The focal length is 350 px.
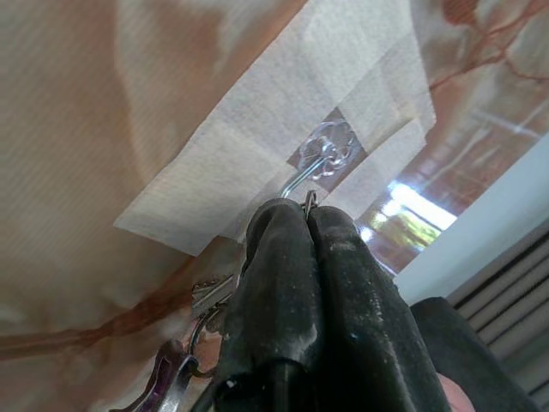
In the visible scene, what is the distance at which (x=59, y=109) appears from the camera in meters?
0.069

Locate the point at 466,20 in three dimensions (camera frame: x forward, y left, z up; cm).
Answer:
(11.7, -6.6, 6.2)

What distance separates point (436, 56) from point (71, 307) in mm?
146

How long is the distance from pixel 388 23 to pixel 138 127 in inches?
2.90

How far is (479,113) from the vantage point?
16.8 cm

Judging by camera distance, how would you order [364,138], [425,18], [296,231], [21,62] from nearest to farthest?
[21,62], [296,231], [425,18], [364,138]

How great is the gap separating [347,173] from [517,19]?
0.090 meters

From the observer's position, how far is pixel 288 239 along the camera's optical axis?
0.251ft

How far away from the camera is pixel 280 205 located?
0.333ft

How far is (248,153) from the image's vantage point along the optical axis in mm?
101

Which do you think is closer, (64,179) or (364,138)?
(64,179)

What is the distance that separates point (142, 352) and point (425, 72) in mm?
152

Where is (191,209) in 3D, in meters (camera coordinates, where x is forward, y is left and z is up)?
(0.103, 0.024, -0.002)

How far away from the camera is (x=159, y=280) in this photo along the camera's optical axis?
11.7 cm

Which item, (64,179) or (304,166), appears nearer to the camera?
(64,179)

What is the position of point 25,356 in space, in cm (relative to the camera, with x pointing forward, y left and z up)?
(11.0, 7.8, -4.8)

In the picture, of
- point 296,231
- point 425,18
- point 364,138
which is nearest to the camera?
point 296,231

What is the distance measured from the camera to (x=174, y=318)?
0.134m

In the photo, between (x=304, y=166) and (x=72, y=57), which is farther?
(x=304, y=166)

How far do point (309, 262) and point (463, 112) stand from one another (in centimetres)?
13.2

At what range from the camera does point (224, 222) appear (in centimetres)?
11.4

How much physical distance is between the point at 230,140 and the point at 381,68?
5.3 centimetres

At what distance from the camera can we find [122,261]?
0.338 ft
